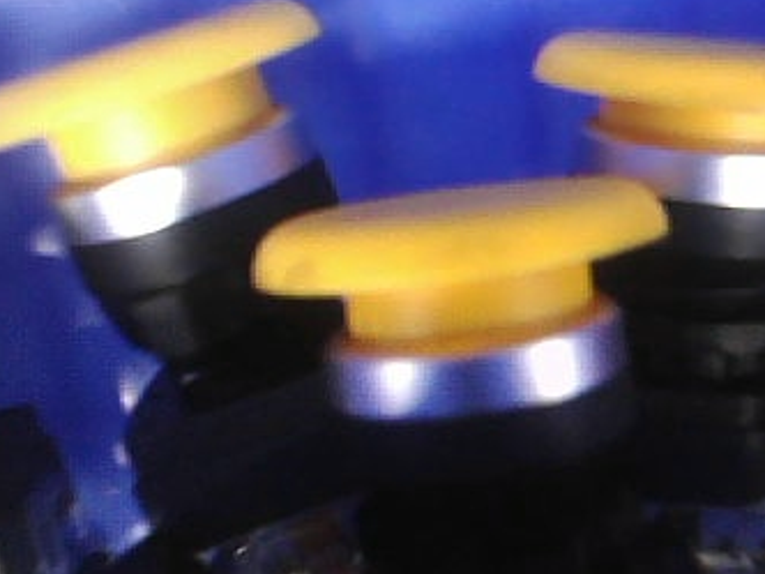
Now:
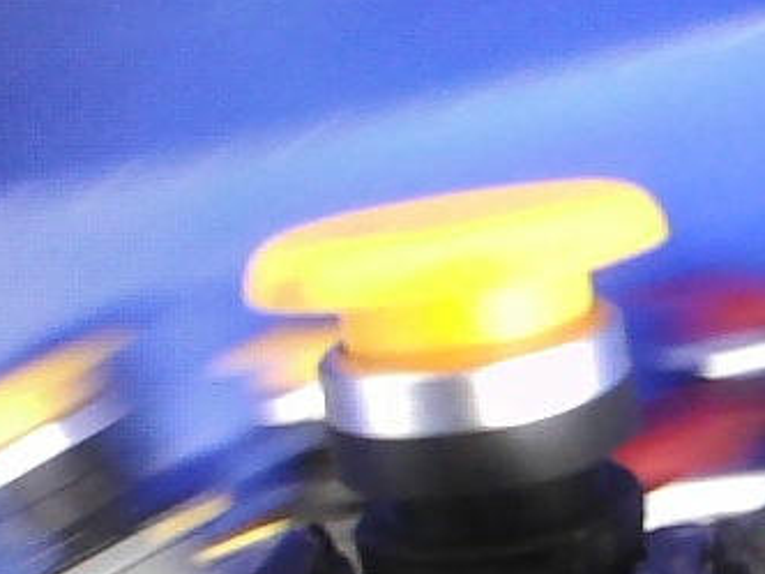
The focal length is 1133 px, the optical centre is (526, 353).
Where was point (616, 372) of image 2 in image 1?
moved
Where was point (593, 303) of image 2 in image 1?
moved
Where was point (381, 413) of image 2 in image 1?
moved
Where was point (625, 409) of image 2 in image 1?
moved
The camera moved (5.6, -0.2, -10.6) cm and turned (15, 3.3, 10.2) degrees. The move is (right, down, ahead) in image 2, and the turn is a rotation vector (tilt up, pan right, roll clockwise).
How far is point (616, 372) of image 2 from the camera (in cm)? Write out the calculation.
Same point in image 1: it moved, so can't triangulate
Depth ~ 11.1 cm
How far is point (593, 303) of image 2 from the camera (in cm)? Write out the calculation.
Same point in image 1: it moved, so can't triangulate
Depth ~ 11.4 cm
